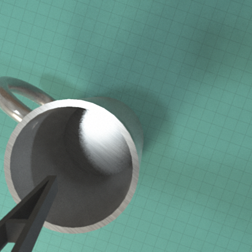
Depth-wise, along the approach, the mug lies in front of the fingers by 119 mm.
The horizontal offset in the image from the tool tip to the mug is 62 mm to the left.
